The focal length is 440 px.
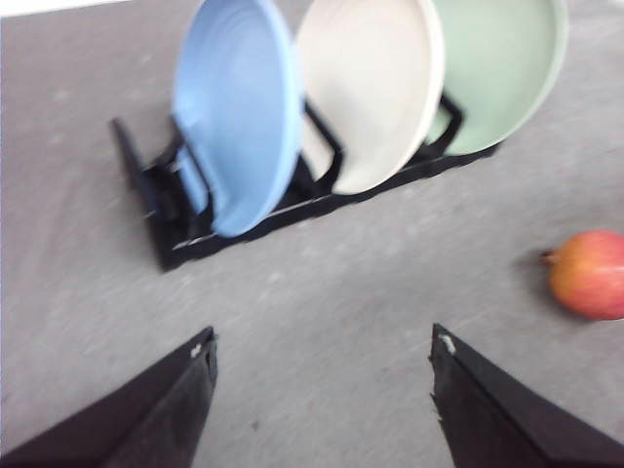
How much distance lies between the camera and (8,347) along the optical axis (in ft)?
1.133

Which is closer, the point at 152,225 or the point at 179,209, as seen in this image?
the point at 152,225

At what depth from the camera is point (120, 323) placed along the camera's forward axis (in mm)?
368

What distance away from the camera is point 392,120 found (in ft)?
1.361

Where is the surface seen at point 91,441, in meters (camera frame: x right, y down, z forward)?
(-0.038, 0.034, 0.073)

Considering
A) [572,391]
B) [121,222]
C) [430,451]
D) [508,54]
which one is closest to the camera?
[430,451]

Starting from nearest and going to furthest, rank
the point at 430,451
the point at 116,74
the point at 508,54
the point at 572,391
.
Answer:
the point at 430,451 < the point at 572,391 < the point at 508,54 < the point at 116,74

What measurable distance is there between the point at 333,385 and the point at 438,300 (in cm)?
12.8

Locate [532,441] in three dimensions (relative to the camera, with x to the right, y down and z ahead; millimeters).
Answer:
(35, 35, 74)

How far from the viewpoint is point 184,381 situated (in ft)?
0.318

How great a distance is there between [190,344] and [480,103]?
461 millimetres

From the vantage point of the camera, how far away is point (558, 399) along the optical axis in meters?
0.372

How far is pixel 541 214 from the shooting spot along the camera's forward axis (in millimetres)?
498

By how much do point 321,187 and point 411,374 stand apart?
0.196 m

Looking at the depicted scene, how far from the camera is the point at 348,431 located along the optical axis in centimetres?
33.8

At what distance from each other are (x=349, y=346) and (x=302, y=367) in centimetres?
4.4

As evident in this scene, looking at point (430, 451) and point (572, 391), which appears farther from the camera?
point (572, 391)

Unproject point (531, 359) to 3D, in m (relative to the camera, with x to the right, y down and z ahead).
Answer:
(0.181, 0.110, 0.390)

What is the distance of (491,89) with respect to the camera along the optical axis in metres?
0.479

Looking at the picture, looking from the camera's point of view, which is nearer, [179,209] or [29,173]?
[179,209]

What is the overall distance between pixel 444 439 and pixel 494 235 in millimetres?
221

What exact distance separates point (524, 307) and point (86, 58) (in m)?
0.598

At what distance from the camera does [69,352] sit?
34.9 cm
